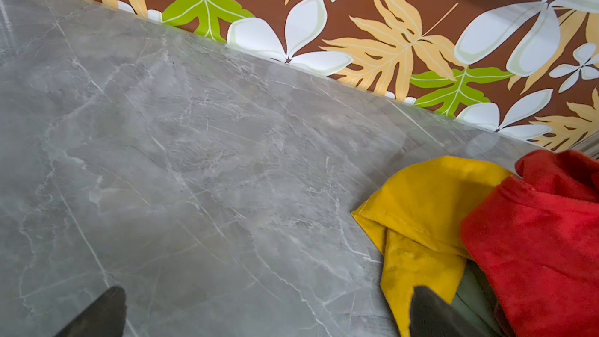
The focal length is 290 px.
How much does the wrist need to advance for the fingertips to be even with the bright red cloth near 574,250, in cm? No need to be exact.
9 cm.

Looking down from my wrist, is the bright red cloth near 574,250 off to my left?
No.

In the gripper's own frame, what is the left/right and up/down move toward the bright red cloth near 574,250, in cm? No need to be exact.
22 cm to the right / 7 cm down.

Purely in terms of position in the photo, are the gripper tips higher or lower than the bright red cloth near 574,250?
Lower.

